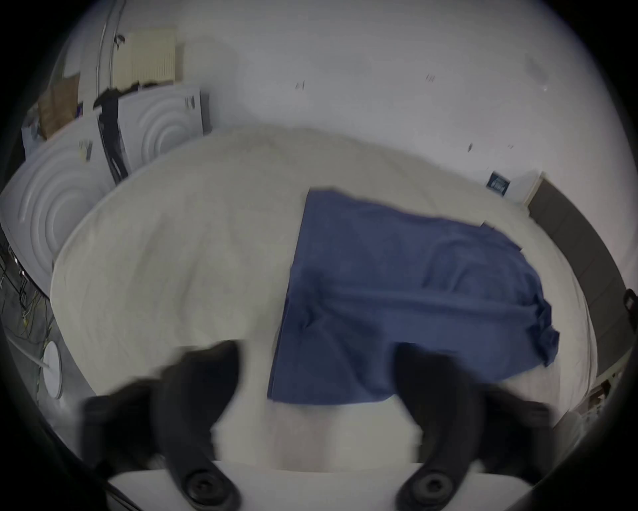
<question>What's the depth of the point at (282,292) in this frame?
(A) 139 mm (B) 217 mm</question>
<answer>B</answer>
<question>What's the distance from my viewpoint to the point at (206,306)?
(A) 191 mm (B) 108 mm</question>
<answer>A</answer>
<question>How far is the point at (370,94) from where the picture was taken?
(A) 695 mm (B) 318 mm</question>
<answer>A</answer>
<question>How far does the point at (477,174) lie from the point of view of this shot?
(A) 1576 mm (B) 801 mm</question>
<answer>B</answer>
<question>How far into the scene is the point at (399,309), counting from the camera?
(A) 218 mm (B) 384 mm</question>
<answer>A</answer>
<question>Please tell me whether the point at (297,420) or the point at (222,104) is farther from the camera.
(A) the point at (222,104) (B) the point at (297,420)</question>
<answer>A</answer>
